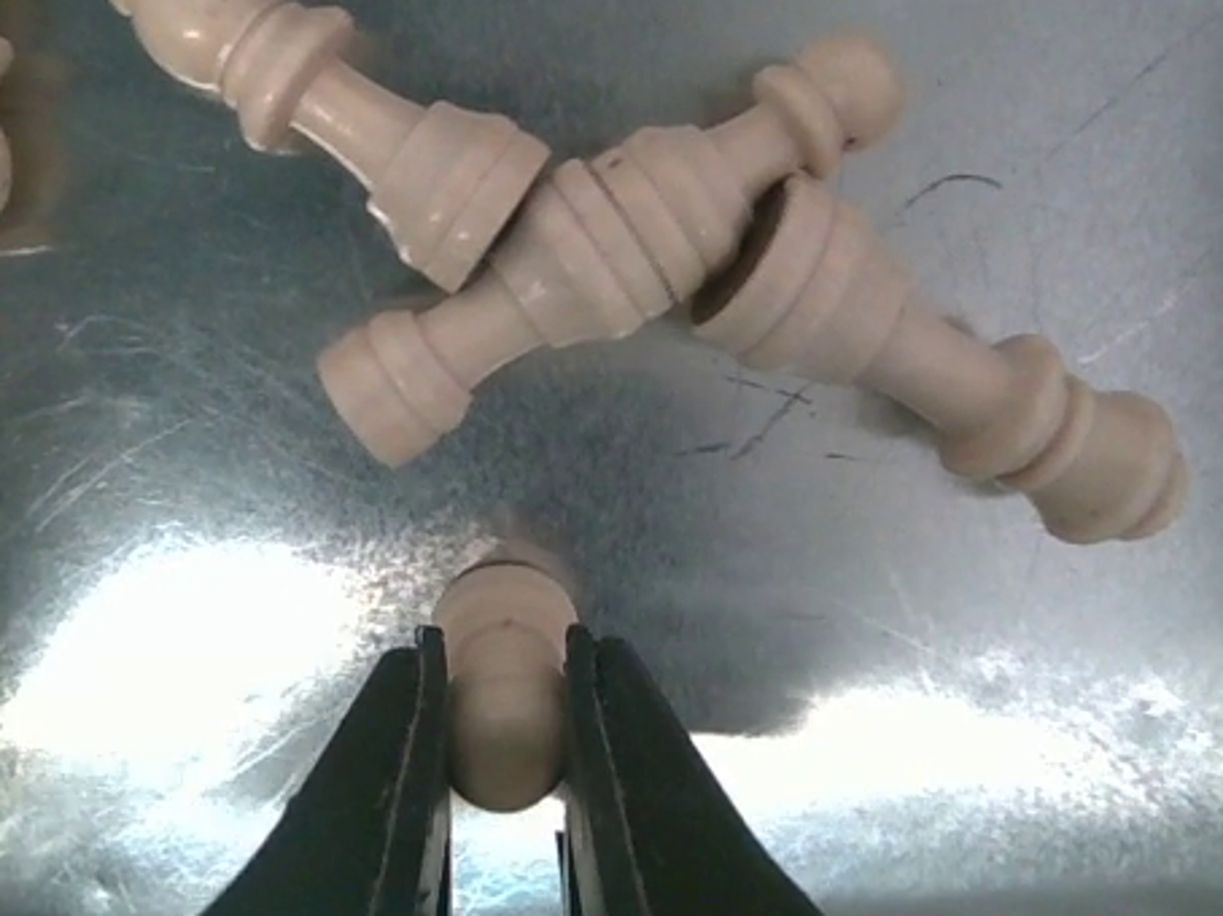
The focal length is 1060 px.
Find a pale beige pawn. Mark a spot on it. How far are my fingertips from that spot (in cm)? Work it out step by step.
Where the fingertips would meet: at (504, 701), depth ≈ 9.6 cm
Pale beige pawn: at (817, 303), depth ≈ 9.3 cm
Forward = object depth − fingertip depth = 9.3 − 9.6 = -0.3 cm
Right of the fingertips ≈ 2.8 cm
Down from the fingertips ≈ -3.6 cm
Straight-line distance = √(forward² + right² + down²) = √((-0.3)² + 2.8² + (-3.6)²) = 4.6 cm
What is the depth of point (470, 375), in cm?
9.9
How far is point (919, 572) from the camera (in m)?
0.11
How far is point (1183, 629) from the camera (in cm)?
11.3
